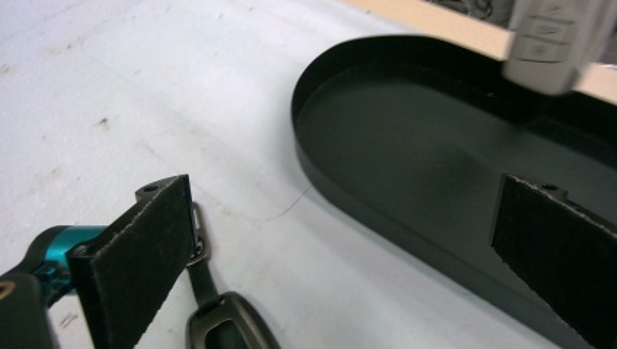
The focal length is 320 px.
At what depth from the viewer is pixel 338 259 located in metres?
0.18

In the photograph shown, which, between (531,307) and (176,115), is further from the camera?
(176,115)

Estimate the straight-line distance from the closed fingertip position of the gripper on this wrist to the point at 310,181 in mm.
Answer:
97

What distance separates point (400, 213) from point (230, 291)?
0.11 meters

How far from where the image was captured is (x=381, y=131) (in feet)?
0.76

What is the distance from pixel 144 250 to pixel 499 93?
0.27 m

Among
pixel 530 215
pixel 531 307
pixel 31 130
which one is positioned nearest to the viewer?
pixel 530 215

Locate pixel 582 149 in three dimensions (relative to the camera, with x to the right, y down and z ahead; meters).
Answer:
(0.193, -0.018, 0.220)

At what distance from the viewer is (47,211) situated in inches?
7.99

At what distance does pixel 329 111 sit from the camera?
0.24 metres

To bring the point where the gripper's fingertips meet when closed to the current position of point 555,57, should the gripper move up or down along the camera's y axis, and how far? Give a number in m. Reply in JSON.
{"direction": "up", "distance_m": 0.067}

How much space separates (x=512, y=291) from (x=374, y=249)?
7.0 centimetres

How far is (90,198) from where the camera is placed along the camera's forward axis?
0.681 feet

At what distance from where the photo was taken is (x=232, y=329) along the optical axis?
0.493 ft

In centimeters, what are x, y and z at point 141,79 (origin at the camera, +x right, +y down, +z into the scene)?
(-14.1, -8.1, 26.7)

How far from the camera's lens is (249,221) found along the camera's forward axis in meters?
0.20

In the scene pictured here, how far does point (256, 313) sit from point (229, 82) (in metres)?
0.18

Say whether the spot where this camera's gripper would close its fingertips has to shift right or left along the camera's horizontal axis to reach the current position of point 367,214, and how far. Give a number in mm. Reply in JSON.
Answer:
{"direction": "right", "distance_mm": 25}

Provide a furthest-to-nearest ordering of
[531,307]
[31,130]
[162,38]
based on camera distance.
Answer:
[162,38] > [31,130] > [531,307]

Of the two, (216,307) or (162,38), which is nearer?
(216,307)

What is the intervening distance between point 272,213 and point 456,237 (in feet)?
0.37

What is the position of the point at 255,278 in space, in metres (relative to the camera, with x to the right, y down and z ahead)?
(-0.030, 0.059, 0.180)

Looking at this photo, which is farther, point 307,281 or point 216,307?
point 307,281

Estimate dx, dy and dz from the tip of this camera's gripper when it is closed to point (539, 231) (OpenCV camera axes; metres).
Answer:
(0.049, 0.006, -0.033)

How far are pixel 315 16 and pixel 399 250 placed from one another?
241 millimetres

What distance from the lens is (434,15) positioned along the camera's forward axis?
0.32m

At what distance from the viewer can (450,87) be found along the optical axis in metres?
0.25
